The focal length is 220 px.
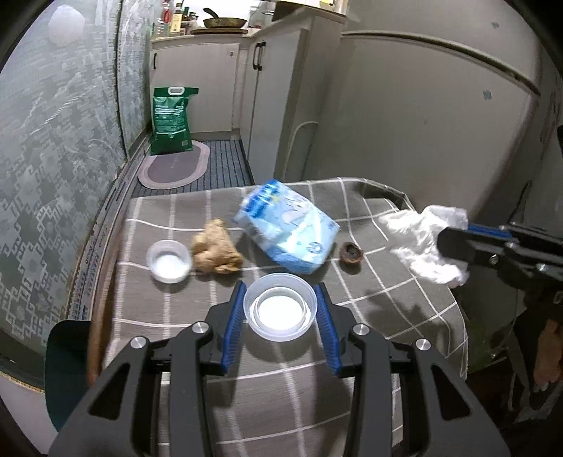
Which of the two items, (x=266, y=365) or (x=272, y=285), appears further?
(x=272, y=285)

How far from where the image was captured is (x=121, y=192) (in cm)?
74.2

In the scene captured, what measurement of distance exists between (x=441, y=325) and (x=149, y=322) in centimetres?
20.9

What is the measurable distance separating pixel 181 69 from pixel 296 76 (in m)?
0.969

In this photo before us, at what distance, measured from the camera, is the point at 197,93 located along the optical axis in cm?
104.1

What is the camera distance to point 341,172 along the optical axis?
1.307ft

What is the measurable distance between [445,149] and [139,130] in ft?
4.690

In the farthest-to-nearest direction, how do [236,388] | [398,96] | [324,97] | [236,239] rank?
1. [324,97]
2. [398,96]
3. [236,239]
4. [236,388]

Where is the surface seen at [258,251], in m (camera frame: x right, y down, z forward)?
(-0.017, 0.015, 0.170)

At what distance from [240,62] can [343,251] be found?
1321 millimetres

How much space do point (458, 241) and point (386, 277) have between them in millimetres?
82

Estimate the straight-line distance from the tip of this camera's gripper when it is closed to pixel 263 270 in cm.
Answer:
3.2

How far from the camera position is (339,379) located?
9.4cm

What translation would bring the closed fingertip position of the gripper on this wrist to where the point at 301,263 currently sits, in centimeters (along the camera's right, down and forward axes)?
(1.5, -1.3, 2.0)

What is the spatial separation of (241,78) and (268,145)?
79.2cm

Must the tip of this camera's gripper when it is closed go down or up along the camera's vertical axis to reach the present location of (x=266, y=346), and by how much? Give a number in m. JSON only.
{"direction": "down", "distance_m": 0.032}

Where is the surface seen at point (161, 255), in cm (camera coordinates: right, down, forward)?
(-8.5, 1.7, 14.0)

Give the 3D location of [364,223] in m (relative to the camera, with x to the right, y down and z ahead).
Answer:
(0.086, -0.010, 0.208)

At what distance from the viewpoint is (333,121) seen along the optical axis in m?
0.401

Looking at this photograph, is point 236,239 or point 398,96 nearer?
point 236,239

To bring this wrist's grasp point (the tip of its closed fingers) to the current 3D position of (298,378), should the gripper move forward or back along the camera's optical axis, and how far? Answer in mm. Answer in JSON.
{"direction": "back", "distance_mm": 37}

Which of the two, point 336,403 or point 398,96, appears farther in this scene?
point 398,96

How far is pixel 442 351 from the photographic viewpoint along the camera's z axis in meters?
0.112

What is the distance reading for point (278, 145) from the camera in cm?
54.4

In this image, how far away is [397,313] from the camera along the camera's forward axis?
138 millimetres

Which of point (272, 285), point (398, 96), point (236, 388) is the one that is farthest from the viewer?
point (398, 96)

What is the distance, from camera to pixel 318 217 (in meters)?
0.169
